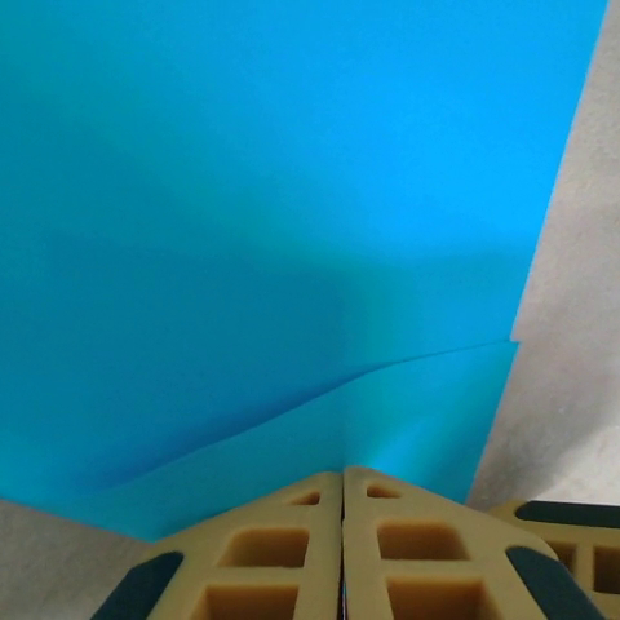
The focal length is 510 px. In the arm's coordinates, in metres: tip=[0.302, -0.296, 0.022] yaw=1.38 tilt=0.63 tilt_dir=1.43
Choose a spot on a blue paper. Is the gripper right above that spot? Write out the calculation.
Blue paper: at (218, 216)
Where the gripper would land: (324, 475)
Error right in the image ≈ -0.019 m
Error up in the image ≈ 0.054 m
Image right, in the arm's axes = (cos(yaw), sin(yaw)) = (cos(1.38), sin(1.38)) = (0.190, 0.982)
Image up, in the arm's axes = (-sin(yaw), cos(yaw)) = (-0.982, 0.190)
Move = error right · image right + error up · image up = -0.019 · (0.190, 0.982) + 0.054 · (-0.982, 0.190) = (-0.057, -0.008) m
Target = tip + move = (0.302, -0.296) + (-0.057, -0.008) = (0.245, -0.304) m
Distance to move = √((-0.057)² + (-0.008)²) = 0.058 m
Lined up (within 0.02 m)? 0.058 ≥ 0.02, so no
